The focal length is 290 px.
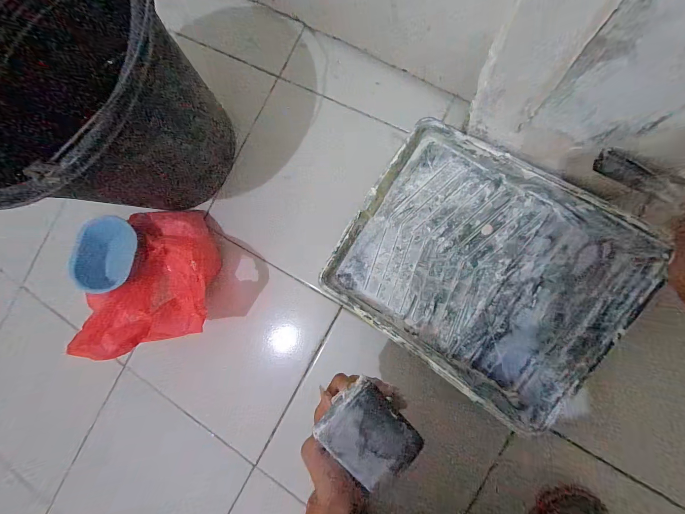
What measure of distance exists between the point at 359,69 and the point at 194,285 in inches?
18.03

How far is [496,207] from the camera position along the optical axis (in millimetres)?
402

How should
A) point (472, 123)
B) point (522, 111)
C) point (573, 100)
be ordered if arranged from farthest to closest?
point (472, 123), point (522, 111), point (573, 100)

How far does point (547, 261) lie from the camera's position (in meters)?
0.40

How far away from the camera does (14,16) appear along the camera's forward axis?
368mm

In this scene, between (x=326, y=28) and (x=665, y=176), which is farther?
(x=326, y=28)

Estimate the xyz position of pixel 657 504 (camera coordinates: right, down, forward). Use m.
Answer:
(0.451, 0.353, 0.421)

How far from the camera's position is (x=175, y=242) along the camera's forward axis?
1.568ft

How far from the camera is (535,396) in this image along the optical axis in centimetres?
38.8

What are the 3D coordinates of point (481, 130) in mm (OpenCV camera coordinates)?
(174, -159, 370)

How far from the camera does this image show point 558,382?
1.186 feet

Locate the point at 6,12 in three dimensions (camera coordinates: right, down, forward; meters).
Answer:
(-0.410, -0.298, 0.359)

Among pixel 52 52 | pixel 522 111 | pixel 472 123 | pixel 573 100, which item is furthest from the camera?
pixel 52 52

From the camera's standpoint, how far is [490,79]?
0.963ft

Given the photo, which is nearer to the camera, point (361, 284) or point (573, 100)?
point (573, 100)

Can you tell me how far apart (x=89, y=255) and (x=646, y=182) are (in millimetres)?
746

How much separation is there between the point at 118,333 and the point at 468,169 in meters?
0.53

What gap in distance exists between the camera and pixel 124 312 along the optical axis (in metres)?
0.42

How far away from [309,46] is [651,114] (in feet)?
1.61

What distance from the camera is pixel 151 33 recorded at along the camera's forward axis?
14.76 inches

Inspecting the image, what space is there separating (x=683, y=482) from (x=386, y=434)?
485mm

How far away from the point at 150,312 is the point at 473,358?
47.3 centimetres

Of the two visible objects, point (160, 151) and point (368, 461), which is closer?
point (368, 461)
